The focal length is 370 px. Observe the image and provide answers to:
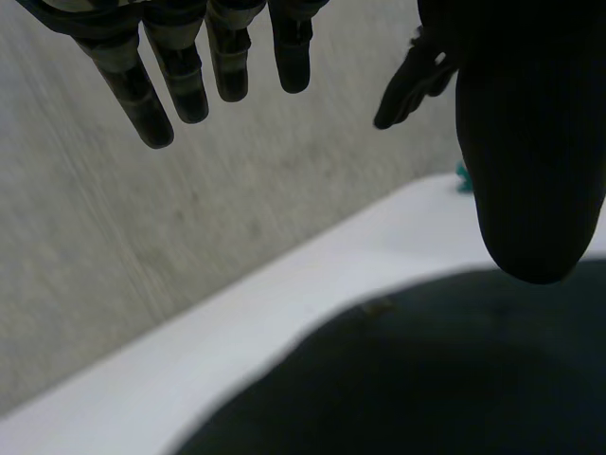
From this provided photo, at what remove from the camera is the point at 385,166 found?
85.9 centimetres

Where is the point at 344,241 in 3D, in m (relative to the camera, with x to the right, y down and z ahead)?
(0.070, 0.018, 0.648)

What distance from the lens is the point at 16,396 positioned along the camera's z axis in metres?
0.505

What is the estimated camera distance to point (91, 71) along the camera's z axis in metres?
0.551

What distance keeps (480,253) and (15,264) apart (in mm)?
595

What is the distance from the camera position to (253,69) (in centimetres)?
68.7

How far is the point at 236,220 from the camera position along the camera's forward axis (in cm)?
67.2

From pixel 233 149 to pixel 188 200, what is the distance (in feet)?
0.405

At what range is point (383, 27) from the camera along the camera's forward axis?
33.65 inches

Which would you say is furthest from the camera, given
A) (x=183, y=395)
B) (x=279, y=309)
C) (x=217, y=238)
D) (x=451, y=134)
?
(x=451, y=134)

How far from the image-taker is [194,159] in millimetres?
631

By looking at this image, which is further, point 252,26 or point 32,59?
point 252,26

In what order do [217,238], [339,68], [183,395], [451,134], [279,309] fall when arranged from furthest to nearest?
[451,134] → [339,68] → [217,238] → [279,309] → [183,395]

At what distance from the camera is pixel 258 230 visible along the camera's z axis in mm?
694

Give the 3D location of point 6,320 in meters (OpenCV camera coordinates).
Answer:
(-0.404, 0.122, 0.500)

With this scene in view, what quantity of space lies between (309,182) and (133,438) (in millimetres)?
535

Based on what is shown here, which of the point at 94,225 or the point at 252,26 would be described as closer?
the point at 94,225

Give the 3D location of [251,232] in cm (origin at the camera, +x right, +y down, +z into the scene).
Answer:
(-9.7, 0.4, 68.7)

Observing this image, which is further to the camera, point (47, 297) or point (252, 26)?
point (252, 26)

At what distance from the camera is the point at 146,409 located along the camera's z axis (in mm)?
362

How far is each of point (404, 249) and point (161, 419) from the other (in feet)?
1.115

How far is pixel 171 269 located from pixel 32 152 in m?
0.257

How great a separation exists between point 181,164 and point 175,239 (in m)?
0.125
